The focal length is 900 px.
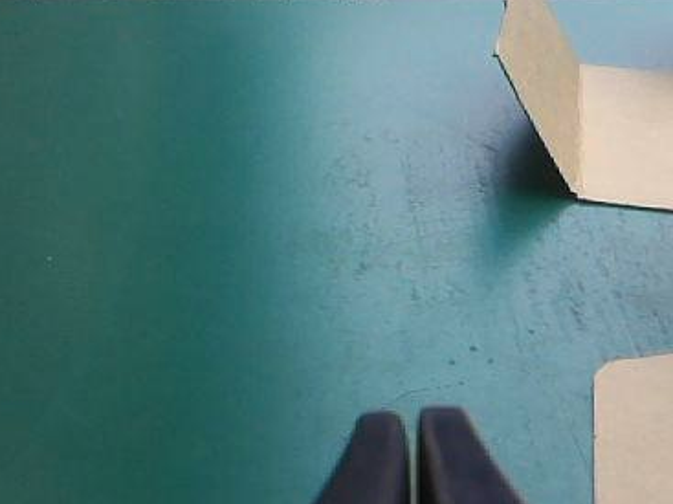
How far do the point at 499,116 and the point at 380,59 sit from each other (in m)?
0.114

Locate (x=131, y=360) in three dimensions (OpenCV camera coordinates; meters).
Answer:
(-0.089, 0.047, 0.406)

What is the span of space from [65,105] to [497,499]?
557 millimetres

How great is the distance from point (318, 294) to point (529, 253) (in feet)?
0.364

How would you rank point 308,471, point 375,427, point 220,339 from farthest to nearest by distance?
point 220,339 > point 308,471 > point 375,427

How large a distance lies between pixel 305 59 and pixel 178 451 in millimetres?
362

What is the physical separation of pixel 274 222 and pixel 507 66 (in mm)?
150

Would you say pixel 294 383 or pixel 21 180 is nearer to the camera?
pixel 294 383

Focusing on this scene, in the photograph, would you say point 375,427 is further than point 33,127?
No

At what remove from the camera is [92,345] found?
41.5 centimetres

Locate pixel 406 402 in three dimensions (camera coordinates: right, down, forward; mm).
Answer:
(29, 63, 379)

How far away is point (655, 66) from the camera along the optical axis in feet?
2.078

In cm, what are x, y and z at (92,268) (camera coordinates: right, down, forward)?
(-12.0, 0.8, 45.9)

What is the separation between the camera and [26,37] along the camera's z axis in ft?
2.261

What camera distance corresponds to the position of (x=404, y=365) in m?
0.397

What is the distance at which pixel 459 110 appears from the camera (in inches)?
23.05

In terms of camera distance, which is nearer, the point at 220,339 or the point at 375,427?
the point at 375,427

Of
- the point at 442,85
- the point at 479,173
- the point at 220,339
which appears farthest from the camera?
the point at 442,85

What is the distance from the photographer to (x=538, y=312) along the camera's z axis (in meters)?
0.422

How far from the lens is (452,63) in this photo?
2.113ft

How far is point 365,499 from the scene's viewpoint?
9.2 cm

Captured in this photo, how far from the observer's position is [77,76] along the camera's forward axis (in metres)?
0.636

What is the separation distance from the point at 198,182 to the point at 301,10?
0.260m
